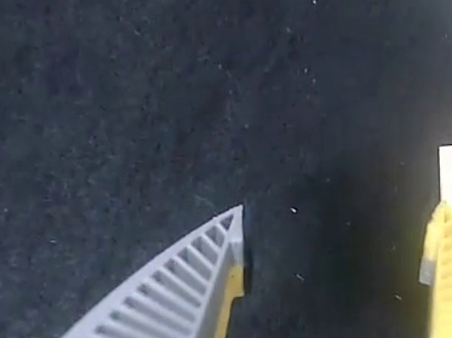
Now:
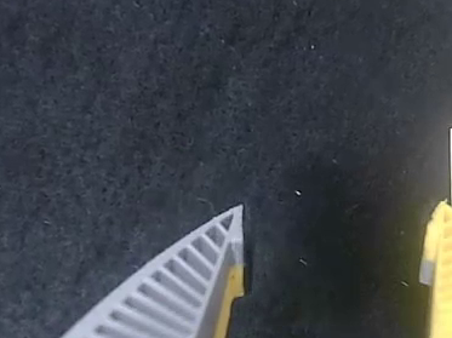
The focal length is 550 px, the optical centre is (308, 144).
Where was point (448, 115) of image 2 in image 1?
[437, 134]
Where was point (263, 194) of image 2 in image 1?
[261, 212]
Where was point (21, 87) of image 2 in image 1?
[28, 113]
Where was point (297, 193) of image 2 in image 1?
[293, 210]
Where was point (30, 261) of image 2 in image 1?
[37, 280]
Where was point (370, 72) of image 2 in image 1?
[361, 94]
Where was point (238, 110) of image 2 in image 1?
[235, 132]
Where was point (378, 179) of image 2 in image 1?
[371, 197]
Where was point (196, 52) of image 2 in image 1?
[195, 78]
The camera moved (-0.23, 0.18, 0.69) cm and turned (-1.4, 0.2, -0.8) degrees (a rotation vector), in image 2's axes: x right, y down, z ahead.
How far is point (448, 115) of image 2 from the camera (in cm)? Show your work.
Match in image 1: (437, 134)
Lens distortion: small
Without the rotation = (437, 134) rotated by (1.4, -0.2, 0.8) degrees = (435, 122)
Parallax in x = 435 − 448 = -13 px
Pixels from centre = 435 − 308 = 127 px
Depth = (focal length × move right − pixels from centre × move ahead) ÷ parallax = (550 × (-0.23) − 127 × 0.69) ÷ (-13) = (-126.5 − 87.63) ÷ (-13) = -214.13 ÷ (-13) = 16.5 cm
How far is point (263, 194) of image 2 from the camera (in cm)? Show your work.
Match in image 1: (261, 212)
Lens distortion: small
Without the rotation = (261, 212) rotated by (1.4, -0.2, 0.8) degrees = (258, 198)
Parallax in x = 258 − 263 = -5 px, too small to triangulate
Depth ≈ 15.7 cm
